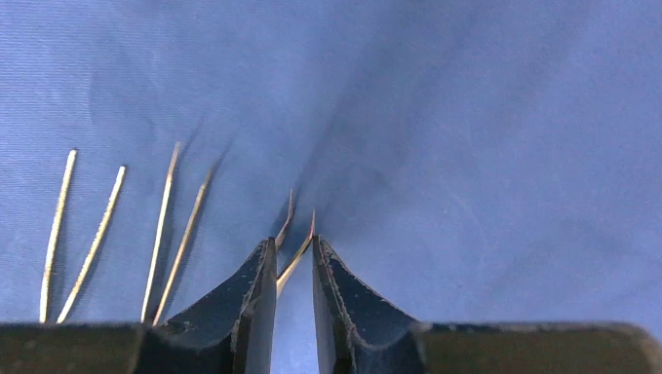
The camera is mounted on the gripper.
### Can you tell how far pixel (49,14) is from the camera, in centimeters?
approx. 10.6 centimeters

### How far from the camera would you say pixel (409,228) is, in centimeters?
approx. 16.5 centimeters

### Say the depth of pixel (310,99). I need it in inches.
approx. 5.2 inches

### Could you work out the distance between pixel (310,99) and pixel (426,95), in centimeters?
approx. 3.9 centimeters

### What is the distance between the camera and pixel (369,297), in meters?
approx. 0.092 meters

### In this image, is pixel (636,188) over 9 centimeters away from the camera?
yes

